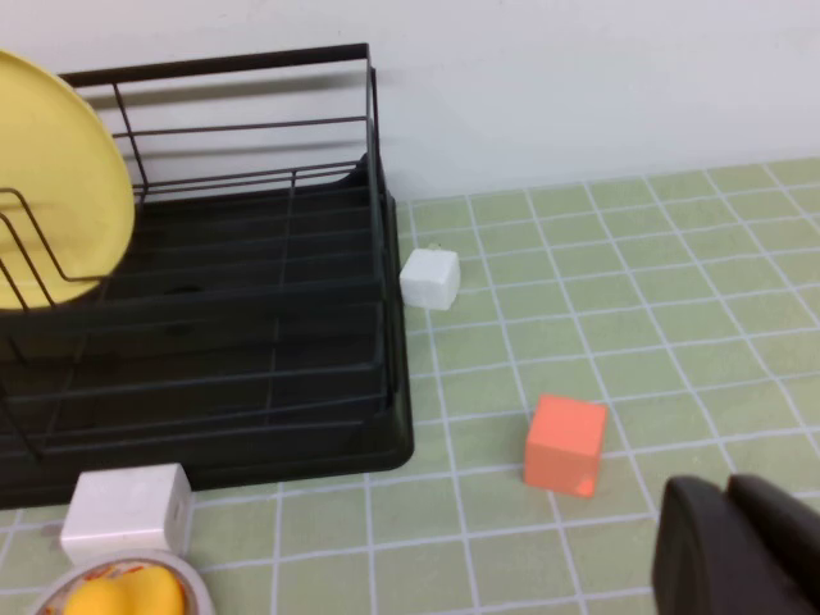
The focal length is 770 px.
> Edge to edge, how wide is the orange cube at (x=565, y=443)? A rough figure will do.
38 millimetres
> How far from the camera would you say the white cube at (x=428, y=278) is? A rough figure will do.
538 millimetres
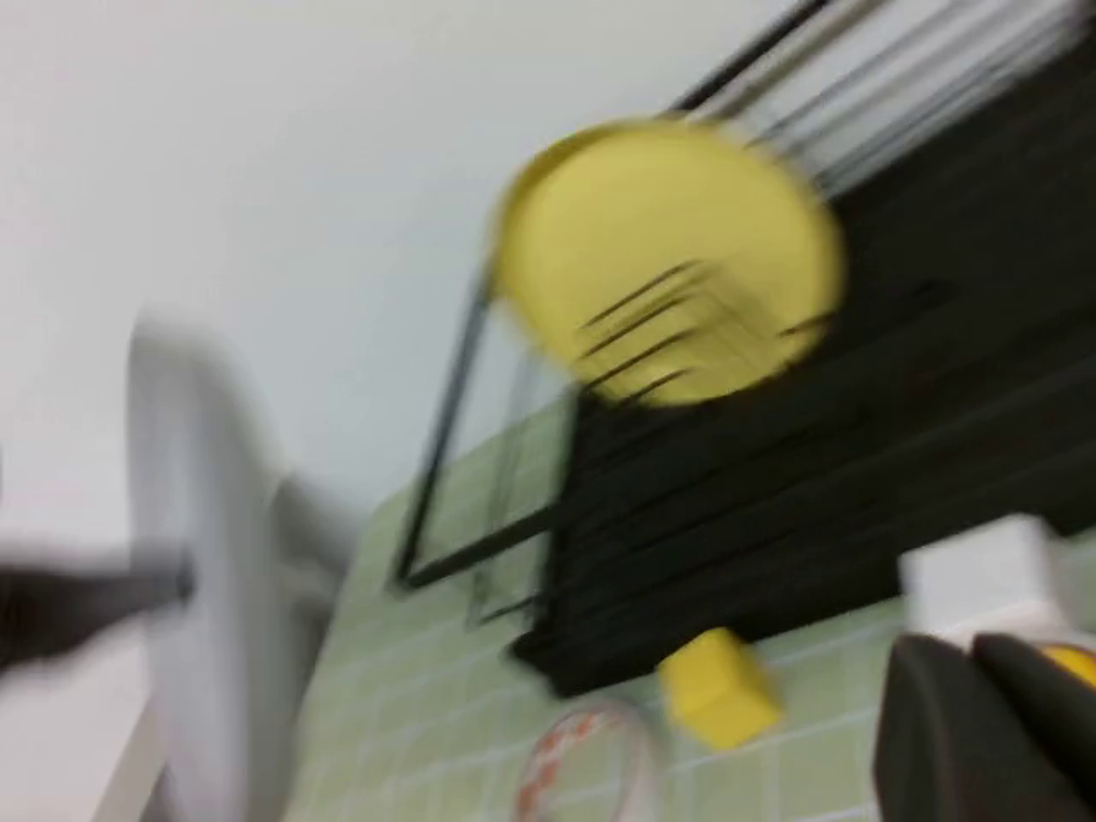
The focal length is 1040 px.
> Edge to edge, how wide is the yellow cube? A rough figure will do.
49 millimetres
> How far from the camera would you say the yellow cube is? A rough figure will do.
476 millimetres
